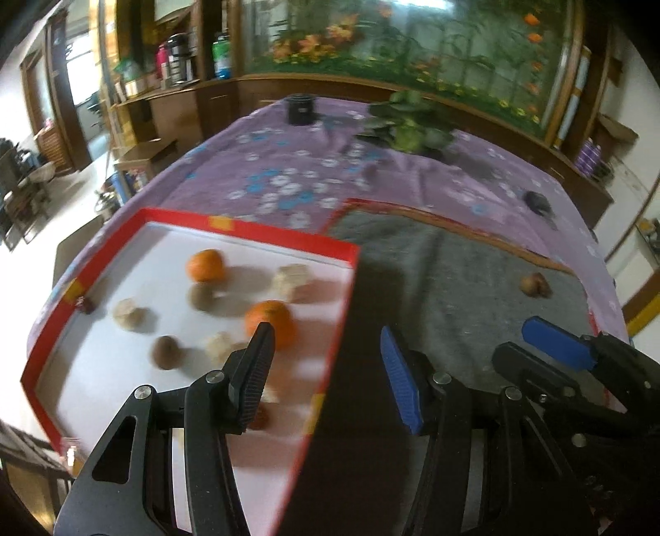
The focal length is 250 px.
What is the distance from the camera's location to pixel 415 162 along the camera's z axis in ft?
1.223

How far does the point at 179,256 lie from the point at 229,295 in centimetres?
8.1

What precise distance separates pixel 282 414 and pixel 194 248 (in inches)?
7.11

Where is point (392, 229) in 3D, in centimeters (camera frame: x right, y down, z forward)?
(7.0, -4.3, 26.4)

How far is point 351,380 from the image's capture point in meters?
0.164

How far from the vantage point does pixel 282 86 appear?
3.543 feet

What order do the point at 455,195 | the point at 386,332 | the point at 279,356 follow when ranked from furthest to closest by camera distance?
the point at 455,195
the point at 279,356
the point at 386,332

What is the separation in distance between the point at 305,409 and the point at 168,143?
1.468 m

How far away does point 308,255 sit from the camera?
0.742 feet

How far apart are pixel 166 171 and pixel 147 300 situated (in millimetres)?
245

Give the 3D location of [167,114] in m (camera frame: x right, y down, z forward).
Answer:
(-0.982, -0.956, 1.118)

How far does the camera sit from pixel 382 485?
0.119 m

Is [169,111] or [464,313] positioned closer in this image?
[464,313]

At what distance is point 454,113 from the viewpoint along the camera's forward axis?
98.5cm

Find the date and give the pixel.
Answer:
[85,305]

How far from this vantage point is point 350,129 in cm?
46.2

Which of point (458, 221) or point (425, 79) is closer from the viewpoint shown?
point (458, 221)

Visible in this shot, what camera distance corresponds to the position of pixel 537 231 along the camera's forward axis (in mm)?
312
